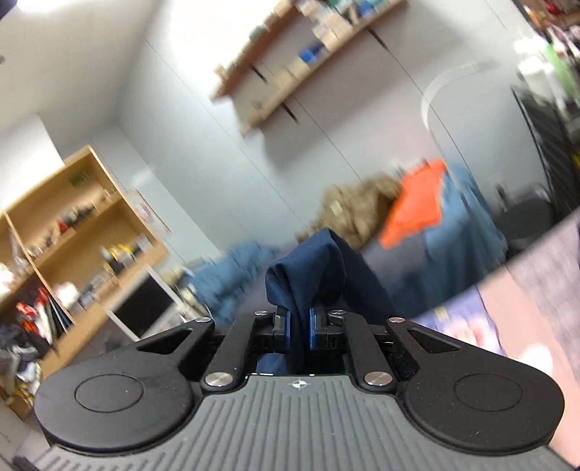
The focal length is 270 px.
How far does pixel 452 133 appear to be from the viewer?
118.0 centimetres

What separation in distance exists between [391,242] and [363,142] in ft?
2.453

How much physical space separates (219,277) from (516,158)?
2052mm

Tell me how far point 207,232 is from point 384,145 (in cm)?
202.3

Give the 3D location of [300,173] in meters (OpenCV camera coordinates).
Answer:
(0.005, -0.478, 1.844)

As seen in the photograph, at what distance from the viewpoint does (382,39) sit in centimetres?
108.2

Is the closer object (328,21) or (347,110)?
(328,21)

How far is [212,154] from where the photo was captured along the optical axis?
2132mm

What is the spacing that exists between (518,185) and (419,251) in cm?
87.8

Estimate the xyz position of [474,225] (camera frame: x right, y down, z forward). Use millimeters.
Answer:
(653, -65, 861)

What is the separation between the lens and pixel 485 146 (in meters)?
1.110

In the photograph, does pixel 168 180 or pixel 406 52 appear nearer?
pixel 406 52

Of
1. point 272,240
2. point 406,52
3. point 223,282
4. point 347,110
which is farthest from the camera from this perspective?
point 272,240

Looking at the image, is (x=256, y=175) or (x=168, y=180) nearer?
(x=256, y=175)

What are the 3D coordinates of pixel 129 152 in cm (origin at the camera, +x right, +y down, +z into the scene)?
(-196.1, -104.0, 257.0)

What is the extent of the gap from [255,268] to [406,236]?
4.436ft

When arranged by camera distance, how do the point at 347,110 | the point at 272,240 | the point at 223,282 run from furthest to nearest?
the point at 272,240 → the point at 223,282 → the point at 347,110

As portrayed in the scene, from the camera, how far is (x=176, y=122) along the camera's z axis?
83.22 inches

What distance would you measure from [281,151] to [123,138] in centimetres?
219.9

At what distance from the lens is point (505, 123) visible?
977 millimetres

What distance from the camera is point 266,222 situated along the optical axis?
7.459ft

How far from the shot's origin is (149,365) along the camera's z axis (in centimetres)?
5.7

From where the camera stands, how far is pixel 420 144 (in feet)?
4.345
